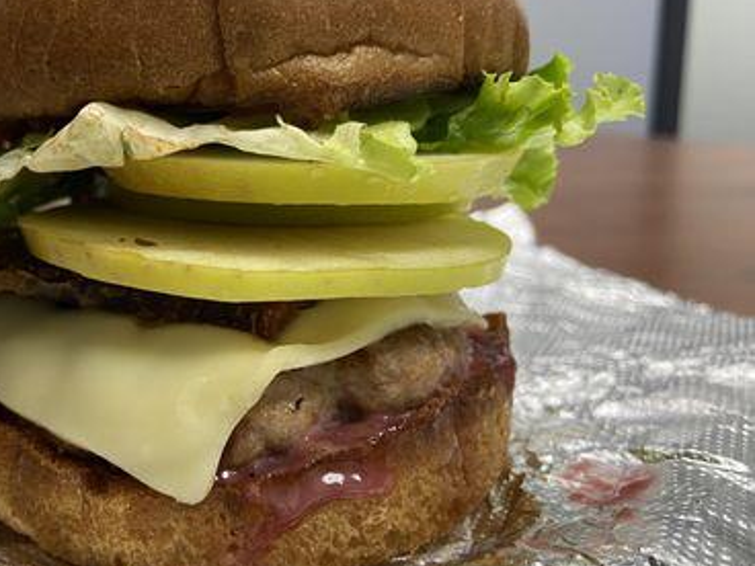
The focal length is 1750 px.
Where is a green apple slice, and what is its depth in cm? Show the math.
Location: (269, 257)
Opposite edges: (27, 245), (503, 265)
Size in the image = sqrt((503 - 27)**2 + (265 - 245)**2) = 476 px
Real size ~ 8.0 cm
Distance = focal length * real size / size in the image = 1750 * 8.0 / 476 = 29.4 cm
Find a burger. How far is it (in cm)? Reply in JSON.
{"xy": [226, 236], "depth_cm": 29.8}
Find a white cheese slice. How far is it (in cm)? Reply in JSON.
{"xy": [140, 370], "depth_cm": 29.8}
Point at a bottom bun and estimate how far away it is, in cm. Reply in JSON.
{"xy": [226, 517], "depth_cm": 29.2}
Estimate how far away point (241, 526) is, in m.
0.292
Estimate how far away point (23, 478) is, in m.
0.307
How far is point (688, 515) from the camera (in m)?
0.313
